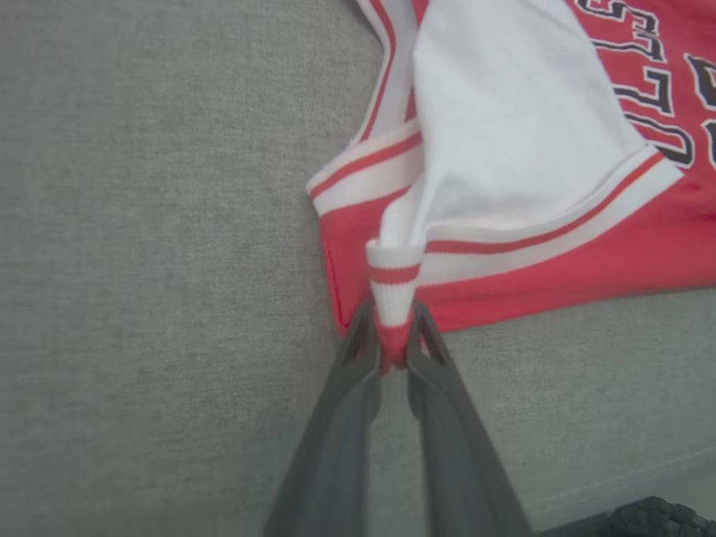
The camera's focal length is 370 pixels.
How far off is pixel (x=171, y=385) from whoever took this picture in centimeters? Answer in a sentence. From the viewpoint of this photo, pixel (x=171, y=385) is 10.8 centimeters away.
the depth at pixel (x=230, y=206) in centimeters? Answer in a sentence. In camera coordinates, pixel (x=230, y=206) has a depth of 12.3 centimeters.
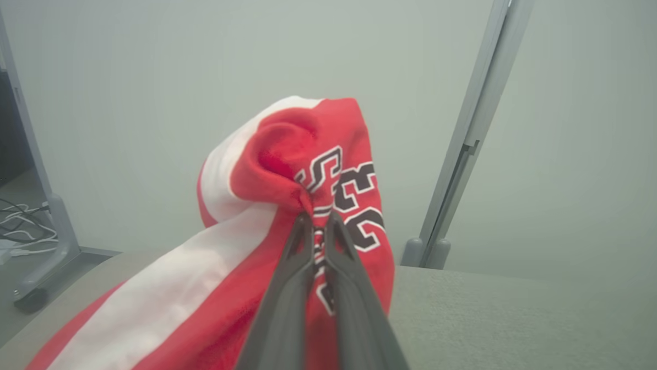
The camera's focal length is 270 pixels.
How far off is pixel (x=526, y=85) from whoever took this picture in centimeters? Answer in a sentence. From the viewpoint of this photo, pixel (x=526, y=85) is 54.8 centimeters away.
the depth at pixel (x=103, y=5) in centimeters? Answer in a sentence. In camera coordinates, pixel (x=103, y=5) has a depth of 50.6 centimeters.
